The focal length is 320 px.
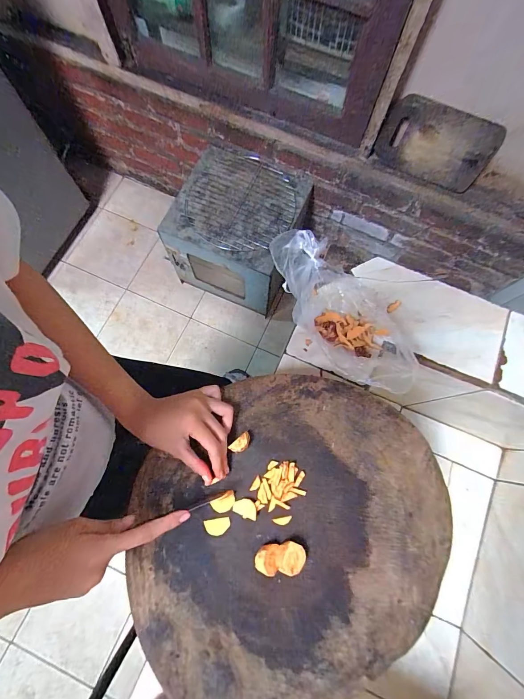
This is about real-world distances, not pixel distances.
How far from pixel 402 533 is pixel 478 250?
106.5 cm

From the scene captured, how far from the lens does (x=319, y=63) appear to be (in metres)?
0.892

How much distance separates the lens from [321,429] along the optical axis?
39.6 centimetres

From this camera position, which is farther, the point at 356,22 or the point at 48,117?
the point at 48,117

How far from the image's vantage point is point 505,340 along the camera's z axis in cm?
49.7

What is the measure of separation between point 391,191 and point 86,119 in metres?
1.187

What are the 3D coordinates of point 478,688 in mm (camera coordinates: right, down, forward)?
(377, 590, 560)

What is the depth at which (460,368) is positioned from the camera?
1.588ft

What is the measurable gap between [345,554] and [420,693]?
52.2 centimetres

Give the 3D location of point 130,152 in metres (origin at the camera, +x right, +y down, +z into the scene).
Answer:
(-0.540, -0.809, 1.323)

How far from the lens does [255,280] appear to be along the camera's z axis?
1.063 metres

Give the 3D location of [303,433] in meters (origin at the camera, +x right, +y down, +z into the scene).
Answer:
(0.050, 0.102, 0.393)

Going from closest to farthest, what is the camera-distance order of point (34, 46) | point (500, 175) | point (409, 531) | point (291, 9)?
point (409, 531)
point (291, 9)
point (500, 175)
point (34, 46)

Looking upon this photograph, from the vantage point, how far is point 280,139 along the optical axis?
1022 mm

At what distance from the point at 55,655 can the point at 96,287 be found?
1266mm

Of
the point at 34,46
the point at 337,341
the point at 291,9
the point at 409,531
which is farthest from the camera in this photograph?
the point at 34,46

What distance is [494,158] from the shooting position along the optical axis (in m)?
0.880

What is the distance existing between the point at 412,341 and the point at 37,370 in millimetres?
467

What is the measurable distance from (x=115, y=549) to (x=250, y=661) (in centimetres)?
19.1

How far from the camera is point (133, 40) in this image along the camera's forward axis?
91.7 cm

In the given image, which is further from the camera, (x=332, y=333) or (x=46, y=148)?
(x=46, y=148)

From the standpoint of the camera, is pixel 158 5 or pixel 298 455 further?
pixel 158 5

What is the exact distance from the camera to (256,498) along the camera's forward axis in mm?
369
